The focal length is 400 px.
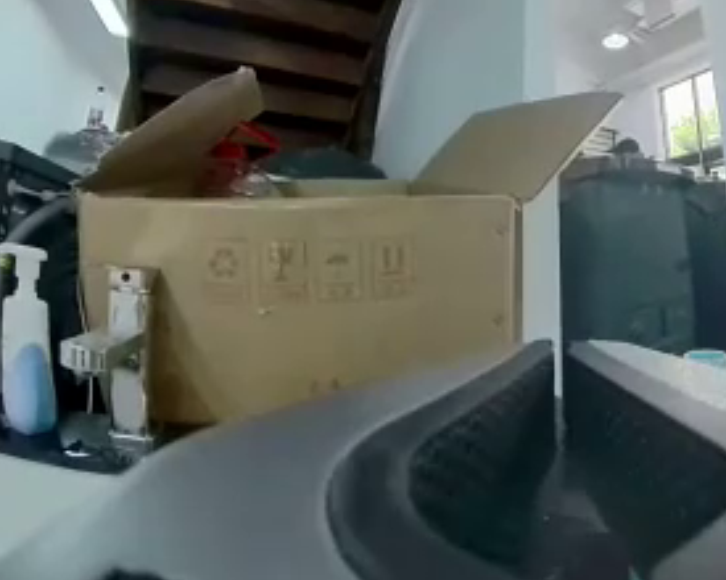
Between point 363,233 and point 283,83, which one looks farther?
point 283,83

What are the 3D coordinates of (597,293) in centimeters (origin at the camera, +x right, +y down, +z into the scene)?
(57.2, 4.1, 91.1)

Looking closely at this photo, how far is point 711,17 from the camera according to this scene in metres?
0.815

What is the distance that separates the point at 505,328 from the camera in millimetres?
535

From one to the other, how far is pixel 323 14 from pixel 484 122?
4.357 ft

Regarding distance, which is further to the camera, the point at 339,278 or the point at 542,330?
the point at 542,330

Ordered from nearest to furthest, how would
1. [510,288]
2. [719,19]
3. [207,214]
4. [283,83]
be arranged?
[207,214] → [510,288] → [719,19] → [283,83]

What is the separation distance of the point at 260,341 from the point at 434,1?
162.4 cm

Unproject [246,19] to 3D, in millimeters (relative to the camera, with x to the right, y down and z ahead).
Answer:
(-667, -1214, 1762)

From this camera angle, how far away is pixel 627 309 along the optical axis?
0.916 metres

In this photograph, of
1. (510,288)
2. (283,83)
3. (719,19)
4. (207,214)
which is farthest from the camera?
(283,83)

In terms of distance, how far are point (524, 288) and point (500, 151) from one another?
0.941 ft

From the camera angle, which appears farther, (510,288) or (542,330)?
(542,330)

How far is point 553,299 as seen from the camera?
2.600ft

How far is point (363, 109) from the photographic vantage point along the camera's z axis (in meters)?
2.111

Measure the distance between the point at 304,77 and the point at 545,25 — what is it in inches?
60.90

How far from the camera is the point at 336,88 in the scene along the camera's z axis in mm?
2090

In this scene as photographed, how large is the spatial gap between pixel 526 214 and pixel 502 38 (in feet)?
1.610

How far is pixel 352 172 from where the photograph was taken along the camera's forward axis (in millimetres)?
1311

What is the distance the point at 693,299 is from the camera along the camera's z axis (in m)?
0.993

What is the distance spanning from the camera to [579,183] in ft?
3.057

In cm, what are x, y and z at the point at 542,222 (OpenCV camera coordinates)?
(36.4, -12.8, 77.6)

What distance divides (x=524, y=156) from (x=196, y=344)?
51.8 cm
